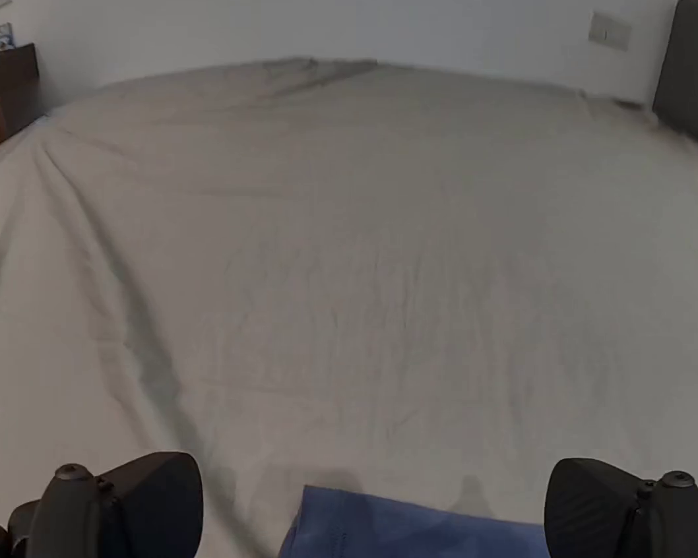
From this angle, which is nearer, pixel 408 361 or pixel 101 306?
pixel 408 361

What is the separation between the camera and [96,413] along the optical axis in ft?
0.541

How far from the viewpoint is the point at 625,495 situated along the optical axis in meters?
0.055

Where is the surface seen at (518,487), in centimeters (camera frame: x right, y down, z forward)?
(7.4, 9.4, 14.0)

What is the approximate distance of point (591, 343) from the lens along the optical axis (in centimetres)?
20.2

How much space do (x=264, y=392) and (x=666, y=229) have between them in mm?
428

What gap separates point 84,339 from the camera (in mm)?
204

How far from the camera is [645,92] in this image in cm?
98.0

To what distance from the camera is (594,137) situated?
0.546 meters

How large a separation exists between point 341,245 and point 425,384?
0.131 m

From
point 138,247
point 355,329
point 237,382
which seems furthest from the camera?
point 138,247

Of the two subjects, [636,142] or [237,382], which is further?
[636,142]

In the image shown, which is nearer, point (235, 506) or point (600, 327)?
point (235, 506)

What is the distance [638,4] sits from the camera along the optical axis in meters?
0.779

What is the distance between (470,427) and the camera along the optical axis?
0.165 meters

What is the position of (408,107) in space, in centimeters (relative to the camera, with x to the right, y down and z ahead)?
(9.6, -29.0, 58.6)

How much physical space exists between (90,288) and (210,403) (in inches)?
5.90

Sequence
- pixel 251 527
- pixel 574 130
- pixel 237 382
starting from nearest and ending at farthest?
pixel 251 527, pixel 237 382, pixel 574 130

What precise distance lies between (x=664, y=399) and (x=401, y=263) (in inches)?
7.82

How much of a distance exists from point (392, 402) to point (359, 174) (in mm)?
259

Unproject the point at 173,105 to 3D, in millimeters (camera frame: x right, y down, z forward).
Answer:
(-349, -337, 641)

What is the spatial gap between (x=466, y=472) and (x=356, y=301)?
0.121 meters

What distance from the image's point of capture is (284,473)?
0.490 ft
